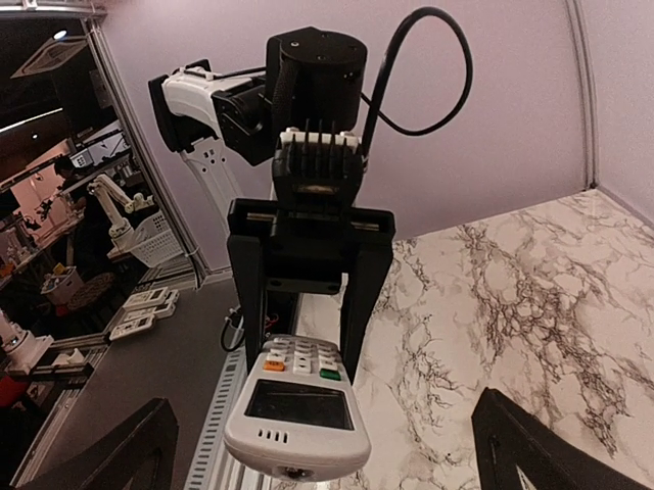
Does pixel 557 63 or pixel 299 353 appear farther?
pixel 557 63

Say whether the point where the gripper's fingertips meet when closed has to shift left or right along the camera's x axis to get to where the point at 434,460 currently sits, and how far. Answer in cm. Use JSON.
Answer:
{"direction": "right", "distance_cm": 12.3}

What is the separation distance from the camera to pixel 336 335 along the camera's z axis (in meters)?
0.551

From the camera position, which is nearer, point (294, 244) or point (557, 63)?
point (294, 244)

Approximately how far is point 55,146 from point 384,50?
4.401 metres

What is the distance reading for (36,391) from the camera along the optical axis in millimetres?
1722

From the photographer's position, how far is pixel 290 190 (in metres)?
0.158

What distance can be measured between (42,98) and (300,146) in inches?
199.97

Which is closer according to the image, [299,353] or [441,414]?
[299,353]

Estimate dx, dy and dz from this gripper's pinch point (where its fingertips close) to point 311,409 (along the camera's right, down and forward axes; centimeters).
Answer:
(-0.5, 0.8, 2.2)

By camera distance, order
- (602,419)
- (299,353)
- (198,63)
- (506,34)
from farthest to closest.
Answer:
(506,34)
(198,63)
(602,419)
(299,353)

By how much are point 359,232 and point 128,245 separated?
1.098 m

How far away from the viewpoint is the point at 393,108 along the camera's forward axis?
0.664 metres

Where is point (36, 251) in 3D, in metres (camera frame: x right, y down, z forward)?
(-2.555, 0.083, 2.478)

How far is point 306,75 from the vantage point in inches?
7.72

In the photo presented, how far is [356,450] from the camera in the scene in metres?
0.091

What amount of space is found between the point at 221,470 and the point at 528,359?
42.2 centimetres

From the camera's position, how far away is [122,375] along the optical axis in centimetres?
61.9

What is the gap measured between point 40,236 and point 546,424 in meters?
4.073

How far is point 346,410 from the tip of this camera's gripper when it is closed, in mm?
30

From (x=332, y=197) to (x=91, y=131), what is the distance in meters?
0.913

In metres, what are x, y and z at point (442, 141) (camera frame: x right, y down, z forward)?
(0.261, -0.212, 0.688)

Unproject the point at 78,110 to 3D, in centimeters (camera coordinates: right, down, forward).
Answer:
(-62.9, -34.4, 72.8)

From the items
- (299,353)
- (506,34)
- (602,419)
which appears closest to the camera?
(299,353)

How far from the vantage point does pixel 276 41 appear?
0.693ft

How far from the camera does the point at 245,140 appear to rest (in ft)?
0.913

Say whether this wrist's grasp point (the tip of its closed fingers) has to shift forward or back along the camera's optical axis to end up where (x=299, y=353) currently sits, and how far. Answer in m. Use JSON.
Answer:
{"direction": "forward", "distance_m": 0.085}
